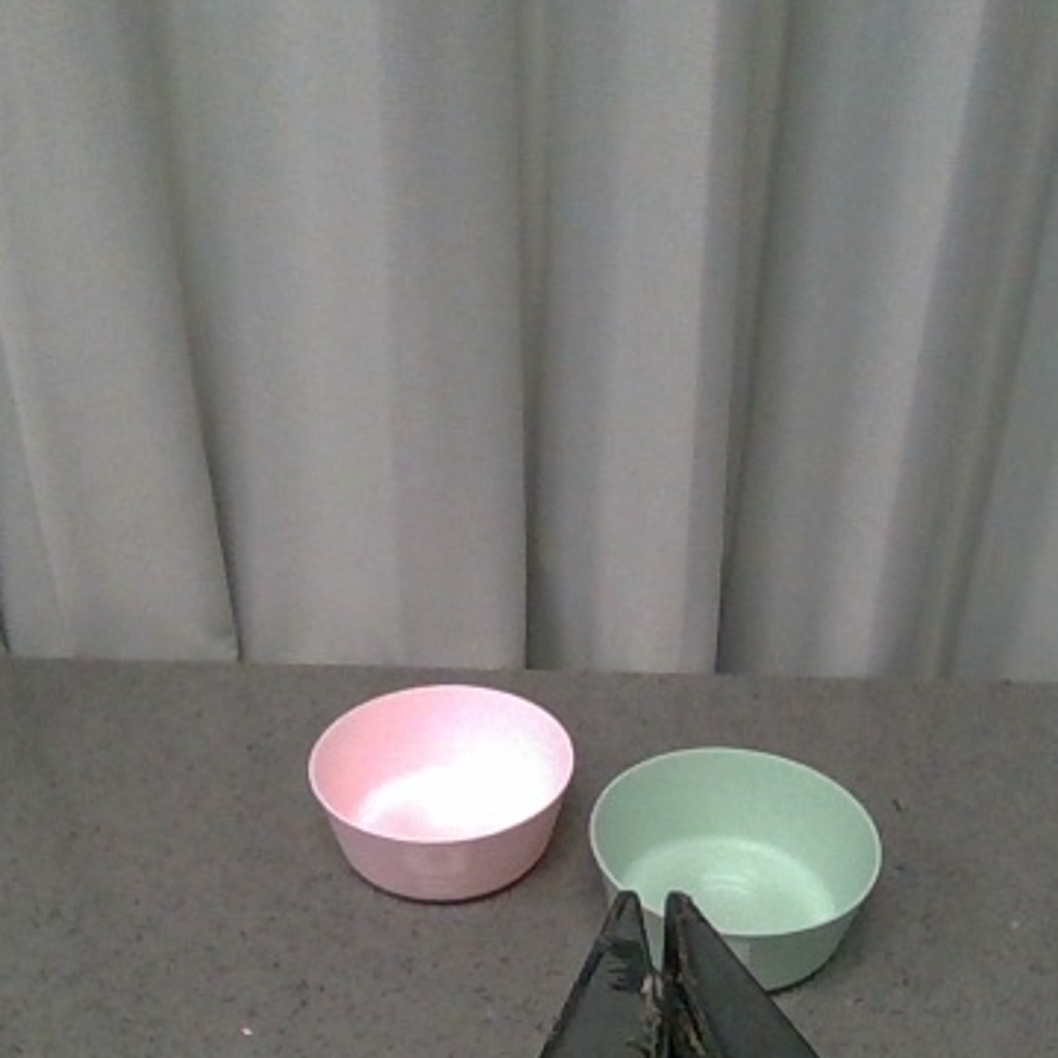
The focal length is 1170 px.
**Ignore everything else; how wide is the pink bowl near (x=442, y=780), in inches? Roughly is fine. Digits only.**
4

